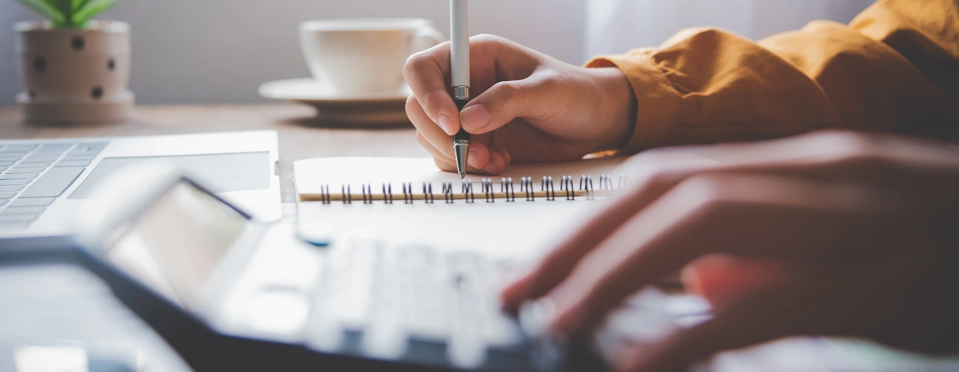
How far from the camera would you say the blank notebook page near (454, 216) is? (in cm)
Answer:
About 45.1 cm from the camera.
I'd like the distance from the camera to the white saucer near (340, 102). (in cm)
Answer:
Depth: 74.1 cm.
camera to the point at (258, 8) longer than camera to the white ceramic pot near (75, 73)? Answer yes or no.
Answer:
Yes
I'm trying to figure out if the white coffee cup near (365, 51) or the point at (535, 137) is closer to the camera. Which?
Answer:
I'd say the point at (535, 137).
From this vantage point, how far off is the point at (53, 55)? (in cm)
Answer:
I'd estimate 74.5 cm.
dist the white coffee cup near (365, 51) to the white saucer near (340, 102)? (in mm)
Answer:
Approximately 44 mm.
